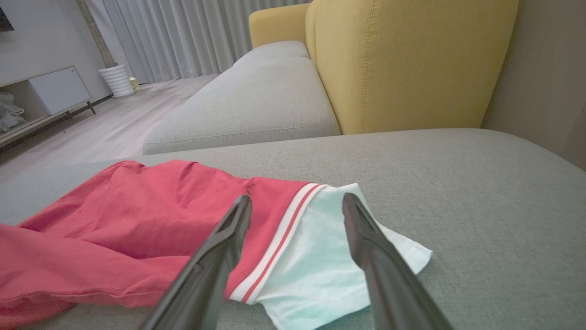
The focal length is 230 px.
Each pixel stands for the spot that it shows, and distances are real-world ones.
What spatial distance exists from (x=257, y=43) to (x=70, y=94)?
6.462 feet

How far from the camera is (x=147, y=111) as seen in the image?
218.1 centimetres

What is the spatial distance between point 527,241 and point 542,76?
384 millimetres

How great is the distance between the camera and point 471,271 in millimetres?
178

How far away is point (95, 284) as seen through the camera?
6.63 inches

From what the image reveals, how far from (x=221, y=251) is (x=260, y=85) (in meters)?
0.818

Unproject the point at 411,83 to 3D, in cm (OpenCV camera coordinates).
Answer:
(23.9, -20.3, 45.1)

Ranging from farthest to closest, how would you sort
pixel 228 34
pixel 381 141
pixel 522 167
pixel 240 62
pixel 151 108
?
pixel 228 34 > pixel 151 108 > pixel 240 62 > pixel 381 141 > pixel 522 167

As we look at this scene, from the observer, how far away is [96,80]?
2763 mm

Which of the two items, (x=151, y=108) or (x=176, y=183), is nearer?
(x=176, y=183)

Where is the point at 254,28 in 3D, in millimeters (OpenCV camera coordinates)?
(-437, -1725, 2472)

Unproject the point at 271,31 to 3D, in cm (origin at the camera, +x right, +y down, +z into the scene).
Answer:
(-24.7, -168.4, 246.2)

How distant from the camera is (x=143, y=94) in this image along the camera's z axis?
289.0 cm

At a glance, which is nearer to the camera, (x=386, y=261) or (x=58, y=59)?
(x=386, y=261)

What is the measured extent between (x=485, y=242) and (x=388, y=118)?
366 millimetres

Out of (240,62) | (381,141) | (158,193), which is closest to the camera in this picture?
(158,193)

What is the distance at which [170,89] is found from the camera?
2942 millimetres

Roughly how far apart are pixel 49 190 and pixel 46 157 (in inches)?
71.70

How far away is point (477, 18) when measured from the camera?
0.382m

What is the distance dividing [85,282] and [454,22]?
623 millimetres

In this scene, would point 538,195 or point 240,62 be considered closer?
point 538,195

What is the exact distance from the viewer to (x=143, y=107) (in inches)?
91.43

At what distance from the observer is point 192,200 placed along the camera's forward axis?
0.245 metres
